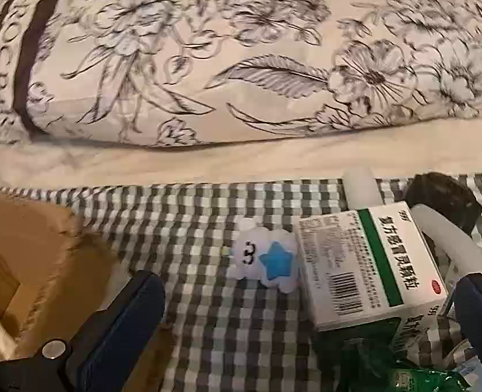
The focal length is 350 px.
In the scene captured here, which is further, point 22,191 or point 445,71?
point 22,191

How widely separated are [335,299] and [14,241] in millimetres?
252

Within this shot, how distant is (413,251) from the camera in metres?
0.190

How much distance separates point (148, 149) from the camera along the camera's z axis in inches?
18.64

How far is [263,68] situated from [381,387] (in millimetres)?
327

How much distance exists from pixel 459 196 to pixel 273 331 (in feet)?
0.634

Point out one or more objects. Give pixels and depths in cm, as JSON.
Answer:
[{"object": "green wrapper", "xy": [397, 390], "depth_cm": 17.7}, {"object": "blue star", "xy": [269, 259], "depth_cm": 27.1}, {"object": "folded floral quilt", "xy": [277, 22], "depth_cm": 36.8}, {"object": "green-and-white medicine box", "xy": [368, 269], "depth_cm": 18.8}]

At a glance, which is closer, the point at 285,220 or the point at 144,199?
the point at 285,220

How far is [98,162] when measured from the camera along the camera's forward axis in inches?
19.02

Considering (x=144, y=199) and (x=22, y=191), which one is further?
(x=22, y=191)

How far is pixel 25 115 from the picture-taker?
0.427 metres

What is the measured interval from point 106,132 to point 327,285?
35.4 centimetres

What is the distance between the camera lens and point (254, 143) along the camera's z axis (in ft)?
1.430

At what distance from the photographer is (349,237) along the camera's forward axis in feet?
0.676

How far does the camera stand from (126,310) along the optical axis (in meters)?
0.096

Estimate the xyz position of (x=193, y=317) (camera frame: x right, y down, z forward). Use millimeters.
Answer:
(-43, 103, 289)

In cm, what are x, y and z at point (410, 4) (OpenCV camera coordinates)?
(21.1, -24.9, 37.0)

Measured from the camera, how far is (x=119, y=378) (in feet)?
0.278
